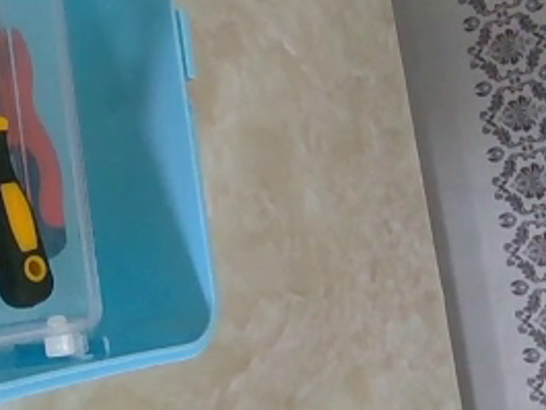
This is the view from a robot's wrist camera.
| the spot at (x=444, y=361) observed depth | 686 mm |
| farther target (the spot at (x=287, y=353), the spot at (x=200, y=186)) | The spot at (x=287, y=353) |
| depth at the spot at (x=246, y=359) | 472 mm |
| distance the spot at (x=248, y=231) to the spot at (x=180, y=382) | 111 mm |
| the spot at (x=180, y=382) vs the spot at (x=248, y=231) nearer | The spot at (x=180, y=382) |
